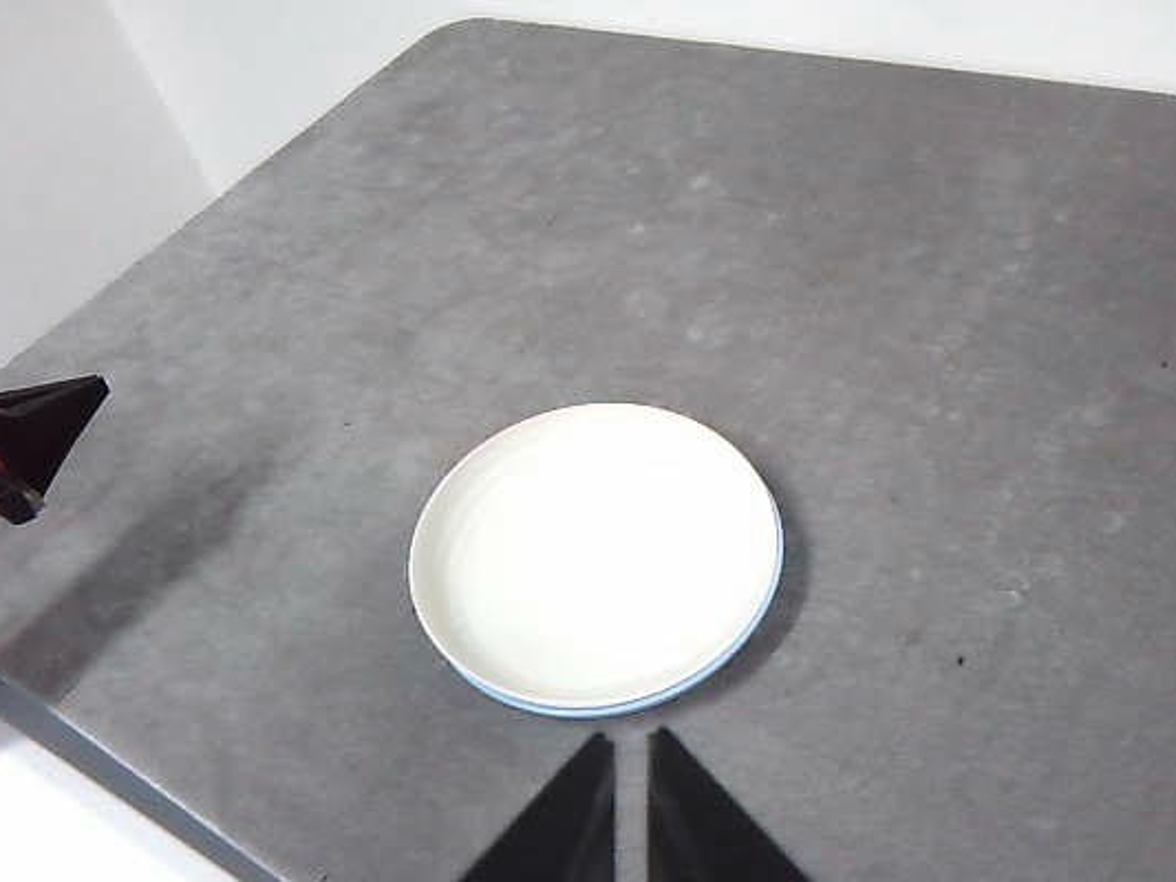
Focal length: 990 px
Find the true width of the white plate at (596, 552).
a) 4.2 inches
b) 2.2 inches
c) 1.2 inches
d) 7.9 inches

d

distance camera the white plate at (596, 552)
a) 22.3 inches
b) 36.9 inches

a

